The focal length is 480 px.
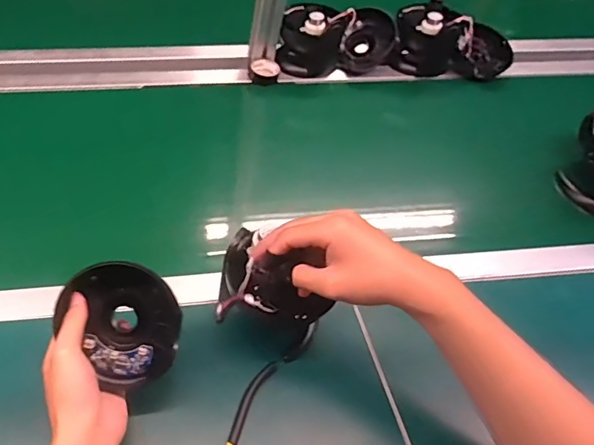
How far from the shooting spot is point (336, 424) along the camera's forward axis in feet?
1.562

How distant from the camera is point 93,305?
1.351 feet

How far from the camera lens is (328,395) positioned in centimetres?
49.7

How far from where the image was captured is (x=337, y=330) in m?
0.548

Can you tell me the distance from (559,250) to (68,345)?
0.633 m

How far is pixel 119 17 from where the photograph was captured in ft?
4.123

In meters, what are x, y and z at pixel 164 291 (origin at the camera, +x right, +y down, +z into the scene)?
(-0.119, 0.061, 0.406)

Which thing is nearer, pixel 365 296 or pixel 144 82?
pixel 365 296

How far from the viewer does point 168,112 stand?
836 millimetres

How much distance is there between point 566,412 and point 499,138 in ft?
2.362

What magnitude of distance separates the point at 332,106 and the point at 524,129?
1.150ft

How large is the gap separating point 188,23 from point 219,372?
3.546 feet

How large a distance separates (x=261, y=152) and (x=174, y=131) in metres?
0.247

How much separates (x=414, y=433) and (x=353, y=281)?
0.225m

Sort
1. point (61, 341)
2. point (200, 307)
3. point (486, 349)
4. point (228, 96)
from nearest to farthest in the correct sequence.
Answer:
point (61, 341)
point (486, 349)
point (200, 307)
point (228, 96)

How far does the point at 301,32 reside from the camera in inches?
33.27

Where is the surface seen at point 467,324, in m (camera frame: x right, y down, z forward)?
(0.132, 0.084, 0.416)

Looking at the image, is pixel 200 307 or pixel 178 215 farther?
pixel 178 215

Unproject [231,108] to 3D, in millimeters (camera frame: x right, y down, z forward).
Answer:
(-130, -211, 908)

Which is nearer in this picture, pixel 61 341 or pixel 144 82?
pixel 61 341

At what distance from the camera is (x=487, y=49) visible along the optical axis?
38.68 inches

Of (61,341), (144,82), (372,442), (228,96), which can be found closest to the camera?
(61,341)

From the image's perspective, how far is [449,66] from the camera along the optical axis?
37.47 inches
